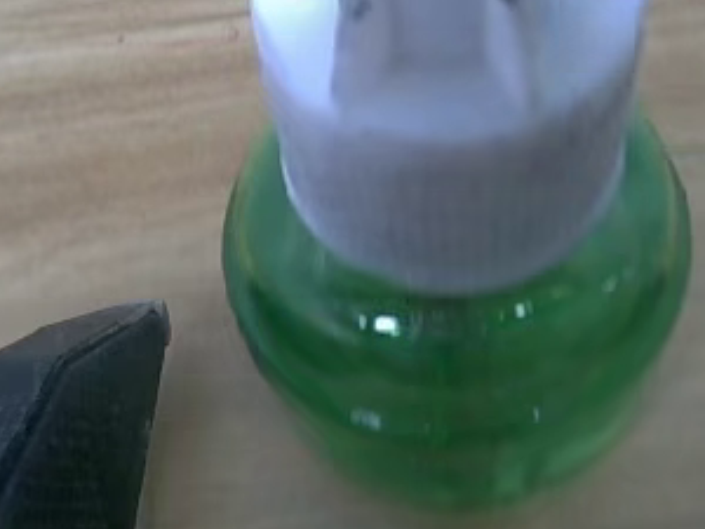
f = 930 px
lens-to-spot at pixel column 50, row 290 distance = 114 millimeters.
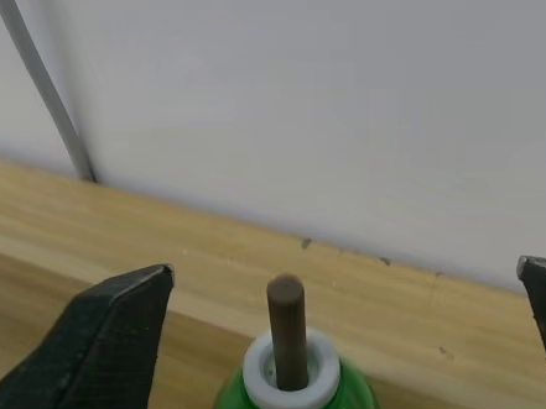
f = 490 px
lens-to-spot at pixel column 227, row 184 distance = 225 millimeters.
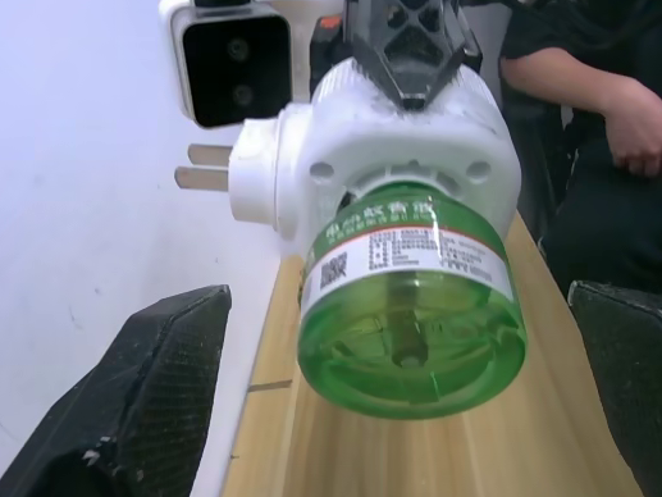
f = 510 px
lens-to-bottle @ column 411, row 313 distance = 93 millimeters.
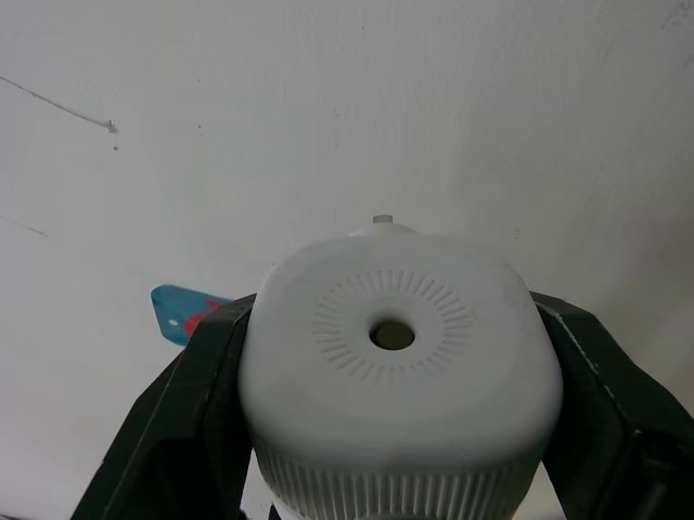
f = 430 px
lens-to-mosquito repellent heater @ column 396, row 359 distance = 71 millimeters.
